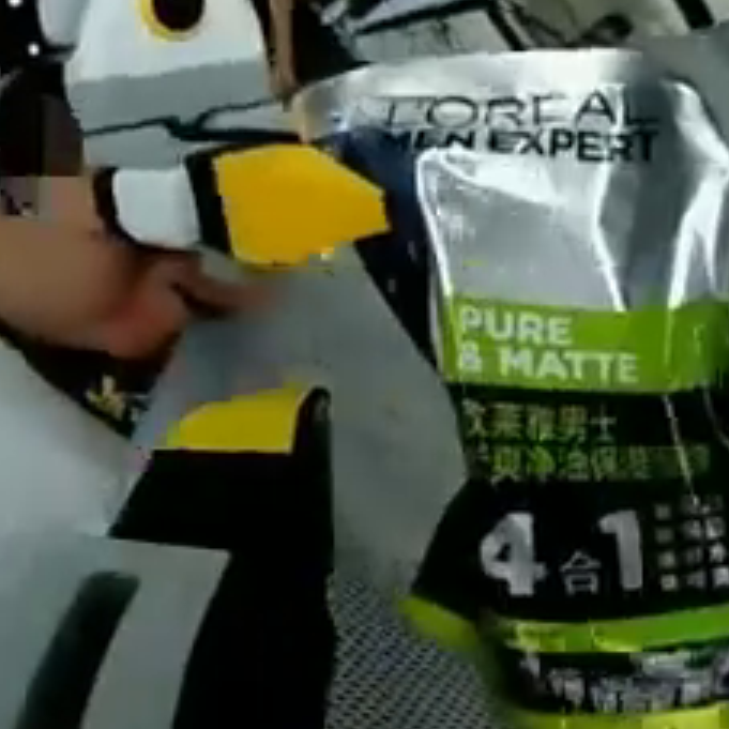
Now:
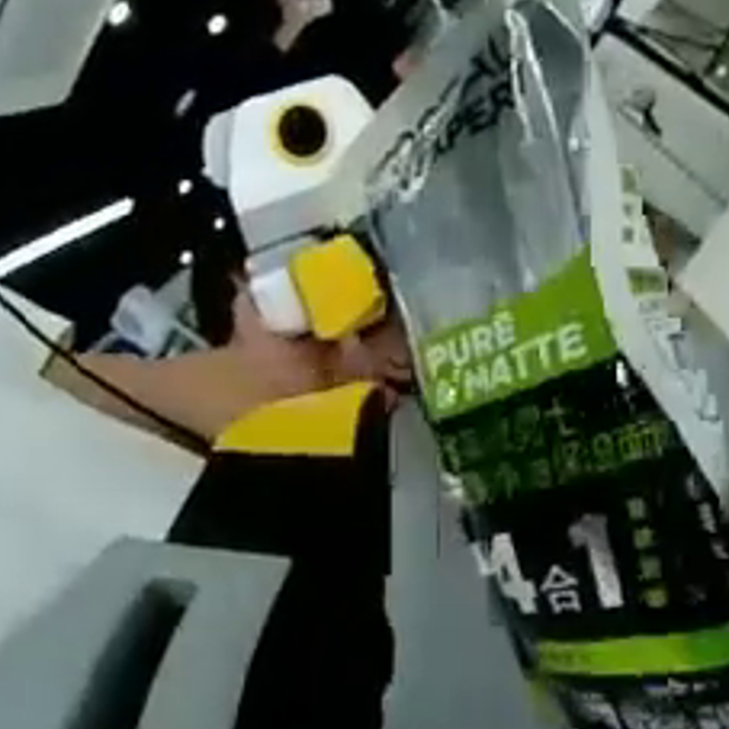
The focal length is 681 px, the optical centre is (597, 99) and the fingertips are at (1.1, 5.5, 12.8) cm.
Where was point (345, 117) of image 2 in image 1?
out of view
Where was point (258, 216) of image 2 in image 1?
[123, 87]
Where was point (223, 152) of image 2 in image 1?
out of view
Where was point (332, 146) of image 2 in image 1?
[205, 26]
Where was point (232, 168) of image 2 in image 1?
[88, 14]
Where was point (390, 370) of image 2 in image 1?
[192, 285]
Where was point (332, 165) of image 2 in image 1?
[200, 48]
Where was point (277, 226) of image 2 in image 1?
[142, 104]
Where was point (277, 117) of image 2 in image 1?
out of view
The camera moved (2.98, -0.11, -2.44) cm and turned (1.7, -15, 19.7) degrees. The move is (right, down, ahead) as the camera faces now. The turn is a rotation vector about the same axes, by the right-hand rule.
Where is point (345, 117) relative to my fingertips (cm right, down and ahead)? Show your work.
In image 1: out of view, so can't triangulate
Depth by eye ≈ 27.3 cm
Right of the camera ≈ -10.6 cm
Down from the camera ≈ 0.7 cm
Offset = (right, down, depth) − fingertips = (-10.6, 0.7, 27.3) − (1.1, 5.5, 12.8) = (-11.7, -4.8, 14.5) cm
Is that point where the fingertips would close? no
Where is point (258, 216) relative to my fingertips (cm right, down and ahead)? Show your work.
In image 1: (123, 87)
Lens distortion: too large to triangulate
Depth by eye ≈ 25.1 cm
Right of the camera ≈ -13.9 cm
Down from the camera ≈ 4.8 cm
Offset = (right, down, depth) − fingertips = (-13.9, 4.8, 25.1) − (1.1, 5.5, 12.8) = (-15.0, -0.7, 12.3) cm
Is that point where the fingertips would close? no
